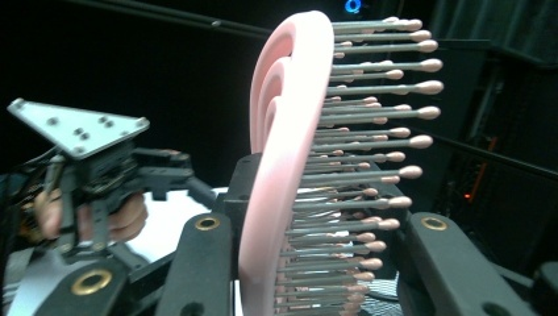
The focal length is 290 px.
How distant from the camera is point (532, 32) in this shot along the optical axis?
1566mm

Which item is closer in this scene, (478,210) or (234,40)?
(234,40)

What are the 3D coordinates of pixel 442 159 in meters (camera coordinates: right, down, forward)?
(0.811, 0.011, 1.404)

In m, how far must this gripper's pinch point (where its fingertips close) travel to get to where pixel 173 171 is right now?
0.21

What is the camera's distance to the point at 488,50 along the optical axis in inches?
49.85

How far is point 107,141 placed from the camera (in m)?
0.24

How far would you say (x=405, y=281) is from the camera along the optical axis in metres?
0.07

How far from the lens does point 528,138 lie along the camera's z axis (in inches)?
55.17

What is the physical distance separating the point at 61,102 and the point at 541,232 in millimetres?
1994

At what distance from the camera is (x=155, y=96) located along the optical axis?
3.398ft

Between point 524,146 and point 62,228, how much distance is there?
1.84 m

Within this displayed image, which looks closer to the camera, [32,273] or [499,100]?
[32,273]

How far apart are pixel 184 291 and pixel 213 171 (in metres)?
1.24

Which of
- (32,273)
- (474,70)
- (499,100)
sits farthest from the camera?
(499,100)

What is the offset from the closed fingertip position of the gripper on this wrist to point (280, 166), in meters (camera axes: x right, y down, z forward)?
(-0.008, -0.005, -0.054)

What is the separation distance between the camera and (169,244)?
0.41 meters

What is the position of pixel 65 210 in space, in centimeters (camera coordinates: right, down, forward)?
(-17.6, 4.3, 23.4)

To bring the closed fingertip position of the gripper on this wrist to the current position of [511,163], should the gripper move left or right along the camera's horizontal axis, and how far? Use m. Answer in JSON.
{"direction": "right", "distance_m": 0.726}

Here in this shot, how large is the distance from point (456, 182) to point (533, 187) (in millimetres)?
387

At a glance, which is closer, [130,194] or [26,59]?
[130,194]

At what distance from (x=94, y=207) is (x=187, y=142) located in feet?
3.11

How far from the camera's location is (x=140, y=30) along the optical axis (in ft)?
3.07

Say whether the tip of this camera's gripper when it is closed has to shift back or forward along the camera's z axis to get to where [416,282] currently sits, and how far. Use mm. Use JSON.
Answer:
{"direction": "back", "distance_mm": 42}

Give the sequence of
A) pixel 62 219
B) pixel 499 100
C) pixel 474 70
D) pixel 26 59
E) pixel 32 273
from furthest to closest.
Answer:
pixel 499 100
pixel 474 70
pixel 26 59
pixel 32 273
pixel 62 219

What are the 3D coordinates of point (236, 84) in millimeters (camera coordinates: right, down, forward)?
(-172, -297, 1166)

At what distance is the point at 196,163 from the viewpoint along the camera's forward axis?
1.21 metres

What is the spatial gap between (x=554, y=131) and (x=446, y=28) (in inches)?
33.44
